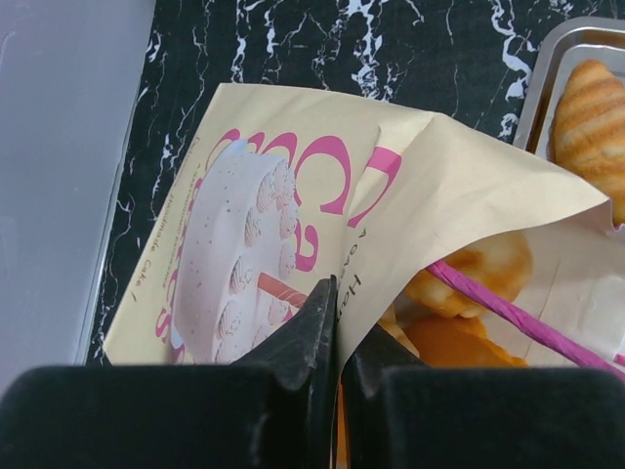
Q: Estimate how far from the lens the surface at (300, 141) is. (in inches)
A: 7.0 inches
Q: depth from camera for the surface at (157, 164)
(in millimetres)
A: 449 millimetres
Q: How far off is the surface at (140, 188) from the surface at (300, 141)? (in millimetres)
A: 321 millimetres
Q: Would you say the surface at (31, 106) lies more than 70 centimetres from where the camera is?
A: nope
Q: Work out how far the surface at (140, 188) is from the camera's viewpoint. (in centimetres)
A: 44.8 centimetres
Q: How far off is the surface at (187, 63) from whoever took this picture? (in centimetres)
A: 46.9 centimetres
